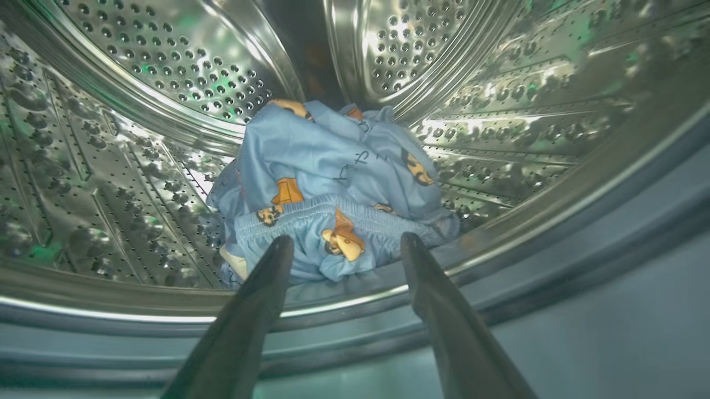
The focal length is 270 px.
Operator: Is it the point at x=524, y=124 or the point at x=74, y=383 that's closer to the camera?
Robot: The point at x=74, y=383.
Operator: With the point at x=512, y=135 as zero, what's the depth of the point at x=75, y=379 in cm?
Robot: -13.4 centimetres.
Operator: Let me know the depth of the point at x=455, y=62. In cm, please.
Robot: 30.4 centimetres.
